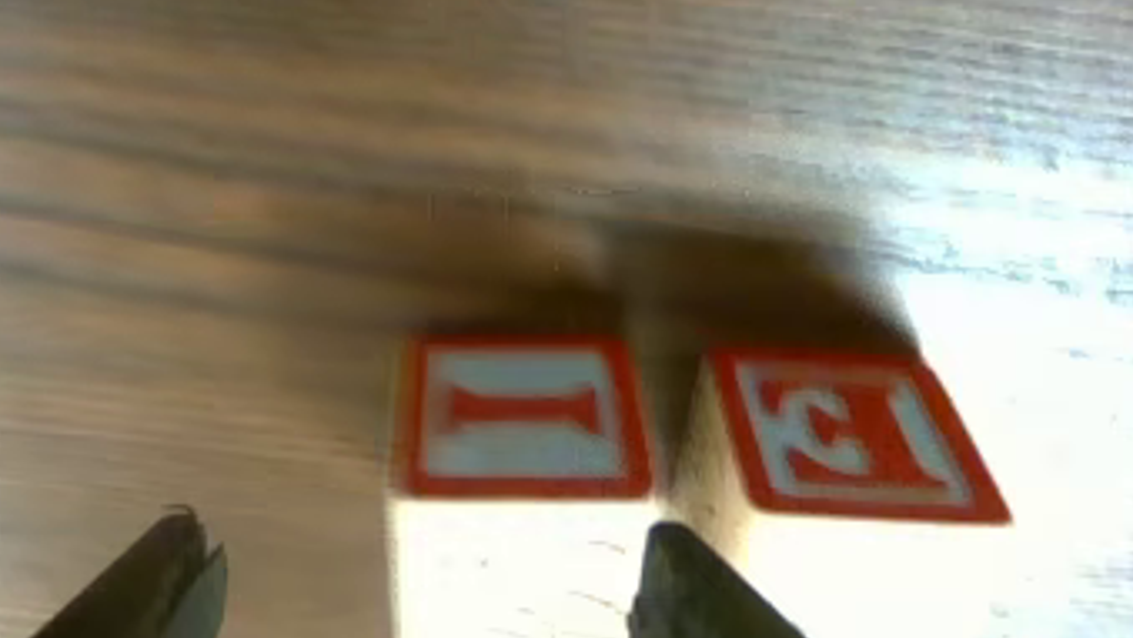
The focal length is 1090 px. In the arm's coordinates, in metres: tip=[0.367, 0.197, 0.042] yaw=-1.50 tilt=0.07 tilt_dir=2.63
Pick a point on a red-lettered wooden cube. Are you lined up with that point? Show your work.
Red-lettered wooden cube: at (519, 449)
Where the gripper would land: (435, 262)
Offset right in the image ≈ 0.010 m
Offset up in the image ≈ -0.011 m
Image right, in the arm's axes = (cos(yaw), sin(yaw)) = (cos(-1.50), sin(-1.50)) = (0.071, -0.997)
Image up, in the arm's axes = (-sin(yaw), cos(yaw)) = (0.997, 0.071)
Move = offset right * image right + offset up * image up = 0.010 * (0.071, -0.997) + (-0.011) * (0.997, 0.071) = (-0.010, -0.011) m
New position = tip + move = (0.367, 0.197) + (-0.010, -0.011) = (0.357, 0.186) m
Distance to move = sqrt((-0.010)^2 + (-0.011)^2) = 0.015 m
Lined up (within 0.02 m)? 0.015 < 0.02, so yes
